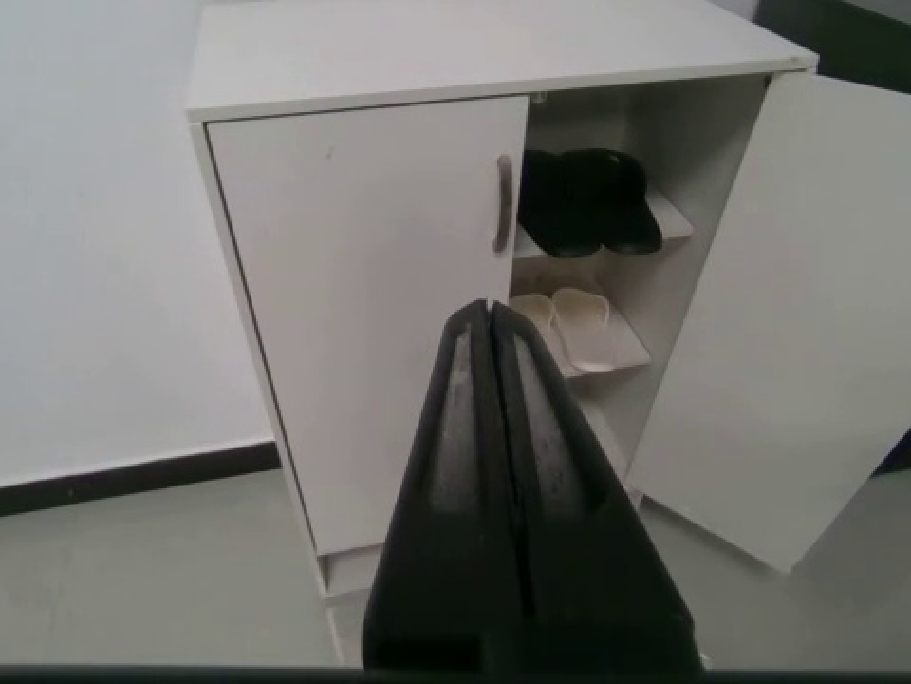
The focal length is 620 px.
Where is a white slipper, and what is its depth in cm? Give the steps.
Position in the image: (581, 306)
Endpoints: (559, 332), (607, 327)
Size in pixels = sqrt((607 - 559)^2 + (332 - 327)^2) = 48 px
Physical size: about 7.7 cm
Distance = focal length * physical size / size in pixels = 620 * 7.7 / 48 = 99.5 cm
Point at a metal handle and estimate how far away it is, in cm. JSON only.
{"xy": [505, 160], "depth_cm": 56.0}
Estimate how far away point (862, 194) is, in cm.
60.4
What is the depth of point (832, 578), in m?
1.133
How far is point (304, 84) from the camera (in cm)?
49.3
